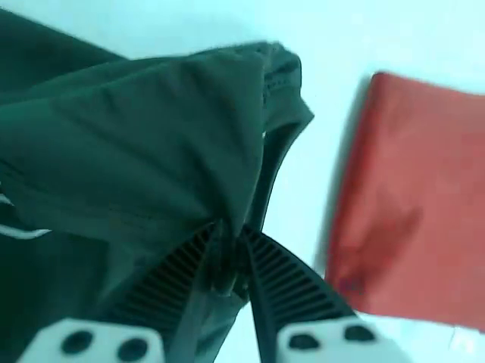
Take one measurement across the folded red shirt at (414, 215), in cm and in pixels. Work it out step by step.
True span ≈ 13.1 cm
Opposite edges: (398, 316), (435, 85)
Span in the image = √((435 − 398)² + (316 − 85)²) = 234 px
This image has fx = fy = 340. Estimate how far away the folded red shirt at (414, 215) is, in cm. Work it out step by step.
Distance = focal length × true span / span in the image = 340 × 13.1 / 234 = 19.0 cm
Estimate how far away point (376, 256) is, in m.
0.193
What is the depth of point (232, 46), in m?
0.189
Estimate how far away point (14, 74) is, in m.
0.180
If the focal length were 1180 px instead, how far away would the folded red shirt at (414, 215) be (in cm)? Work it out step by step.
Distance = focal length × true span / span in the image = 1180 × 13.1 / 234 = 66.1 cm
